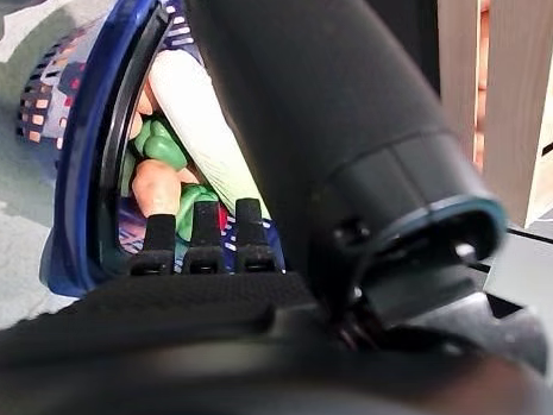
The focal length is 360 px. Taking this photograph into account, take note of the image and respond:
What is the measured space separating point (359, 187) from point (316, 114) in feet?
0.04

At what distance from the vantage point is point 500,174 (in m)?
0.48

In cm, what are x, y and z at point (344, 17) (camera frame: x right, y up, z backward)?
(1.1, 3.2, -6.0)

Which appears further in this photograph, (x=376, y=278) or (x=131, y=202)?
(x=131, y=202)

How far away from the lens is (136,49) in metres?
0.18

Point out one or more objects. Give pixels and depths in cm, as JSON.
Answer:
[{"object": "basket", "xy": [101, 133], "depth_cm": 18.0}]

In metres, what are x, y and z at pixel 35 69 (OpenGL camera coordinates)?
(-0.287, 0.164, -0.395)

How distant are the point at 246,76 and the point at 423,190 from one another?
3.4 cm

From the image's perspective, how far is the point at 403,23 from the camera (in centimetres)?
44.5

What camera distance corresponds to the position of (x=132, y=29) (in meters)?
0.18

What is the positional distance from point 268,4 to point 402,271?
50 mm

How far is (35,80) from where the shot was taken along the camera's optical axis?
38.7cm

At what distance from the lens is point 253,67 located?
6.1cm

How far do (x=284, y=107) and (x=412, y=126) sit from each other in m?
0.02

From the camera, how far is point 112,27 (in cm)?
18.1

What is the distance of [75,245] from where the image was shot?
19.0cm

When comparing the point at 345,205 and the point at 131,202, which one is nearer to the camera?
the point at 345,205
